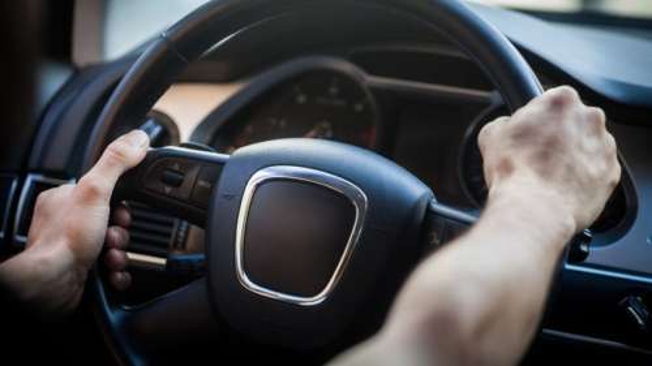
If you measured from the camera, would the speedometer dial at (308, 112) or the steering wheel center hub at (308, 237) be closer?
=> the steering wheel center hub
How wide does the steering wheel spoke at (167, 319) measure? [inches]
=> 1.7 in
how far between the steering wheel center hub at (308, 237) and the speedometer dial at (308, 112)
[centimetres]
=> 44.0 cm
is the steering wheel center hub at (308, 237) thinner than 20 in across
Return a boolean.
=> true
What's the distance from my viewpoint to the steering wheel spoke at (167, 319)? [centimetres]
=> 100.4 cm
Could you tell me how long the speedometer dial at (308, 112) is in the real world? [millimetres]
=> 165 mm
